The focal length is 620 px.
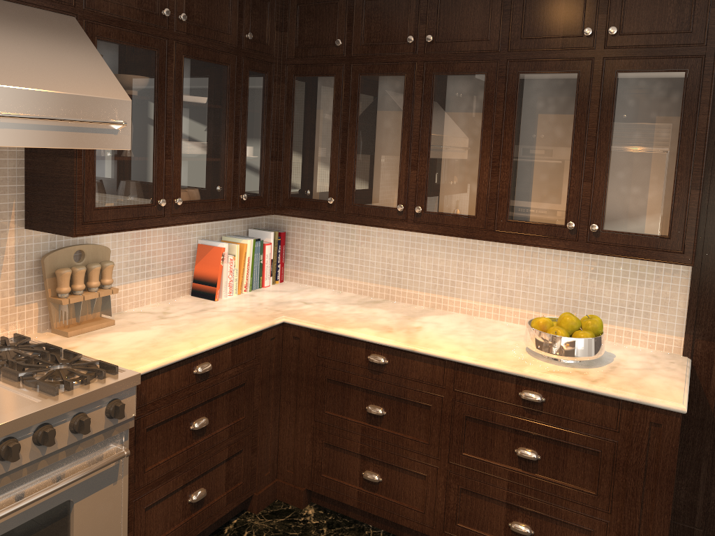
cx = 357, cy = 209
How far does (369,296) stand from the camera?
3.39 m

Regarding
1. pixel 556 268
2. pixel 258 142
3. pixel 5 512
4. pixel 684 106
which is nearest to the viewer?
pixel 5 512

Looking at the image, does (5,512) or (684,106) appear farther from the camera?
(684,106)

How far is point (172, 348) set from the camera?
2.39m

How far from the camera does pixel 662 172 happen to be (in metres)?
2.37

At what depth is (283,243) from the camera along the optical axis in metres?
3.59

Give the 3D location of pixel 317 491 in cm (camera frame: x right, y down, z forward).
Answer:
(-19, 133, 290)

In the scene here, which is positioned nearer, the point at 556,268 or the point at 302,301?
the point at 556,268

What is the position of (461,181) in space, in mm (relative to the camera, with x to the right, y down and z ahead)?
(470, -126, 2774)

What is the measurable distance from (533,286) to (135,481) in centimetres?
189

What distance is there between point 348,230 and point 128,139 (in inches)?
62.1

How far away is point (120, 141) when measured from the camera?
2.04m

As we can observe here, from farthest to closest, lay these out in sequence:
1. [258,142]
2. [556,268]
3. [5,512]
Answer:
[258,142] > [556,268] > [5,512]

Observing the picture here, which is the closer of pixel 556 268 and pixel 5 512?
pixel 5 512

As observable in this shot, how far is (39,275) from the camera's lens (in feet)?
8.12

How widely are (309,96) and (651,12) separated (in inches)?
62.6

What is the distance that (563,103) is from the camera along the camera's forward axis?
254cm

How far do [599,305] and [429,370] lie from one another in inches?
33.9

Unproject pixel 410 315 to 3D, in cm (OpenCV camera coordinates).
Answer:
(26, 52, 304)

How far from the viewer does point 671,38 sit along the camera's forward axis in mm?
2326

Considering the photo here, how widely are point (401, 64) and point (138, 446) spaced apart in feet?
6.37

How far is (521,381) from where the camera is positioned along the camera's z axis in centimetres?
238

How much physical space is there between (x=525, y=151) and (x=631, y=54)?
0.55 metres
